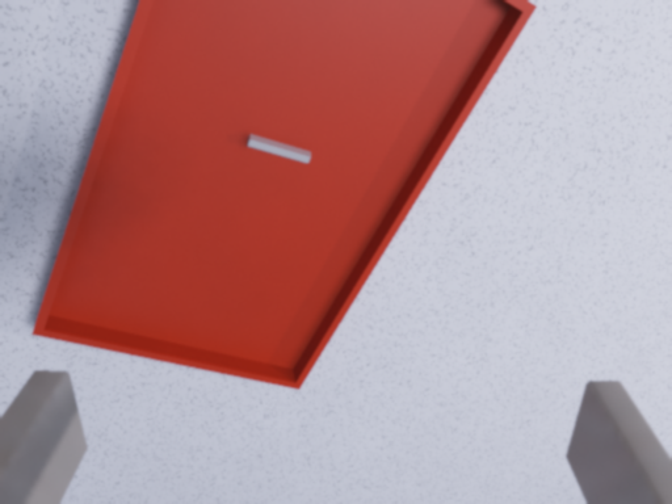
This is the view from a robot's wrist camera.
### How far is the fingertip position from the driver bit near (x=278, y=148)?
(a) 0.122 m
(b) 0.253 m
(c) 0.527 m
b

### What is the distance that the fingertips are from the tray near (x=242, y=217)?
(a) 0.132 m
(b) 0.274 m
b

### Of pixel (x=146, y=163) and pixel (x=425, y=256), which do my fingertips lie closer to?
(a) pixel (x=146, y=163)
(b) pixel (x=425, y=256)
a

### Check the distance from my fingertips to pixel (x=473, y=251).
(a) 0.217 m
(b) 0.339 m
b

